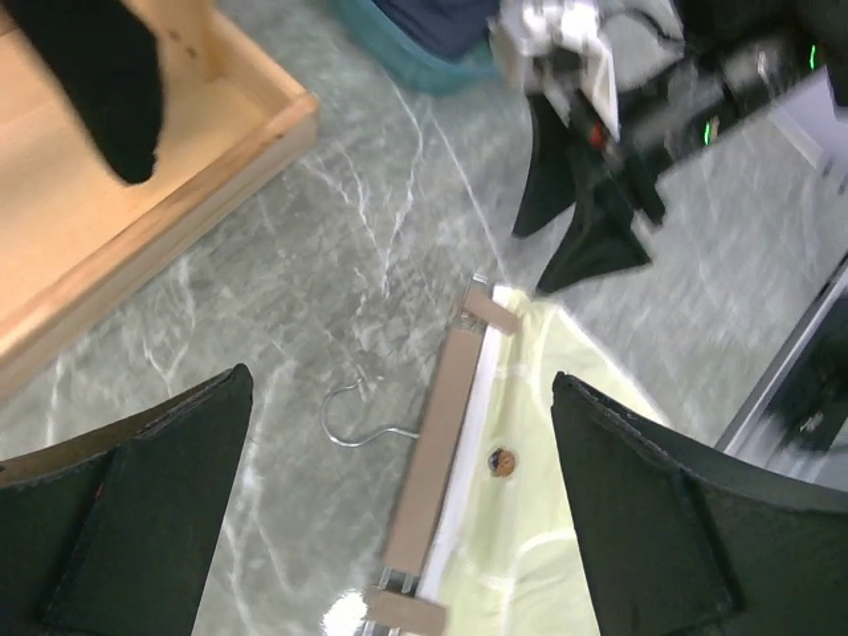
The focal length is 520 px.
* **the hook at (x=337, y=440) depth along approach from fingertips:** 9.7 centimetres
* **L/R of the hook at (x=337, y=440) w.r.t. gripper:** left
